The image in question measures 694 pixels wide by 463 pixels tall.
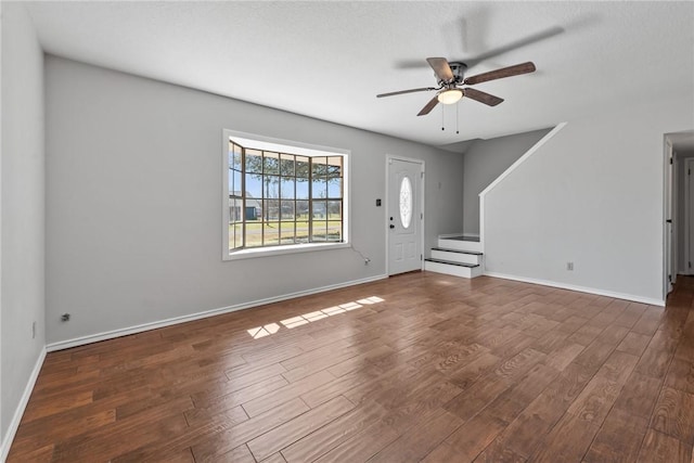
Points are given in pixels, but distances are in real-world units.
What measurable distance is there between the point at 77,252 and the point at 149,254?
21.6 inches

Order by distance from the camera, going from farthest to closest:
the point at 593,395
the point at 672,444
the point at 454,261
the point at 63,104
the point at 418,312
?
the point at 454,261 > the point at 418,312 > the point at 63,104 > the point at 593,395 > the point at 672,444

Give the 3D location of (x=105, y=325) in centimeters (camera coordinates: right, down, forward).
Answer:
(-227, 89, 294)

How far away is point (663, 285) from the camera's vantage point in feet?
12.8

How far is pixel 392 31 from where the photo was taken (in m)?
2.34

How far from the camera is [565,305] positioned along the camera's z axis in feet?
12.8

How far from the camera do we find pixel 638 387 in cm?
210

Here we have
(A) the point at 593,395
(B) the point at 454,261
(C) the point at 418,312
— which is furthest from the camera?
(B) the point at 454,261

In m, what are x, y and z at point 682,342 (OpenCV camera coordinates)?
(3.03, 1.00, 2.81)

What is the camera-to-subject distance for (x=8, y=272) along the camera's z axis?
1.70 metres

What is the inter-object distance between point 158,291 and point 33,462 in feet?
6.07

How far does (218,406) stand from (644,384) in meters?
2.84

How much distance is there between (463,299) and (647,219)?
8.32 ft

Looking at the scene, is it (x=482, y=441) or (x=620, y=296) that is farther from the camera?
(x=620, y=296)

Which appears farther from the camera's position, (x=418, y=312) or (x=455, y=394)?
(x=418, y=312)

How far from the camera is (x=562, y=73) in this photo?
304 cm

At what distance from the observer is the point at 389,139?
552cm

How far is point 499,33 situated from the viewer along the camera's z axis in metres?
2.35

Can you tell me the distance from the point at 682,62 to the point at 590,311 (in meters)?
2.62

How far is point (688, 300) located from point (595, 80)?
3.22 metres

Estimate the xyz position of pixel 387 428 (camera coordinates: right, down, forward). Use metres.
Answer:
(0.22, 1.09, 1.72)

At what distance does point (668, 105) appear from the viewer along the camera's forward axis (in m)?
3.78

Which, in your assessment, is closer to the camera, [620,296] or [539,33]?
[539,33]
